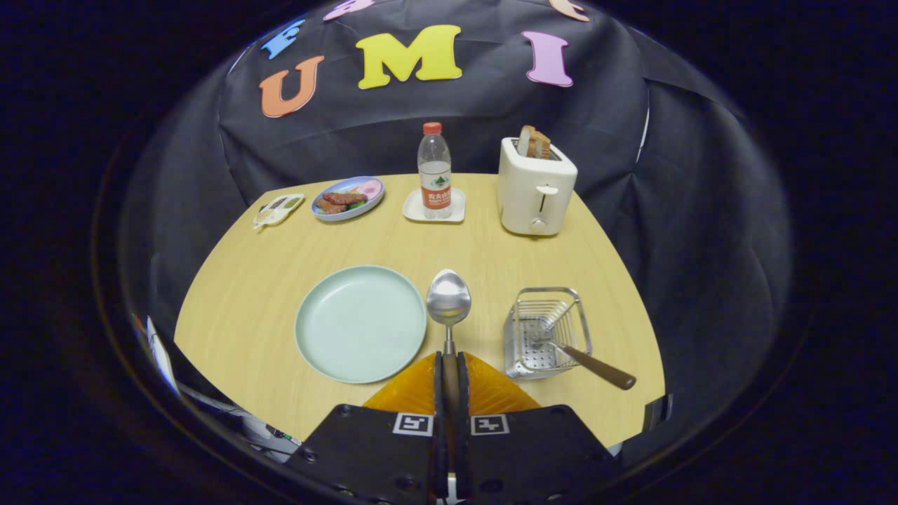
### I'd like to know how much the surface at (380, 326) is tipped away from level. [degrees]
1

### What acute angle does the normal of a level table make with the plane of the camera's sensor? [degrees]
46

